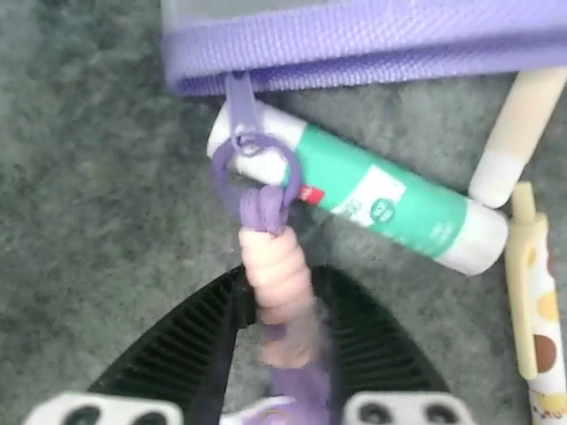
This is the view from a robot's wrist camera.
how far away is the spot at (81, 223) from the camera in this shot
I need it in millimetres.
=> approximately 124 mm
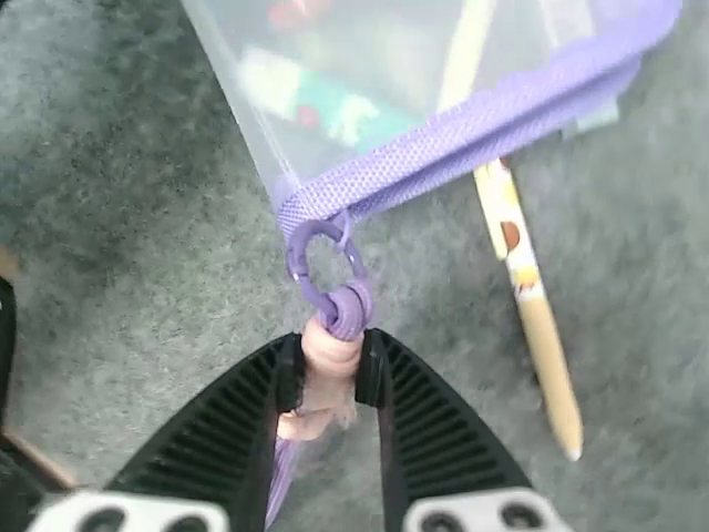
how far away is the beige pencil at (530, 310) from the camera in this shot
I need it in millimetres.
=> approximately 193 mm
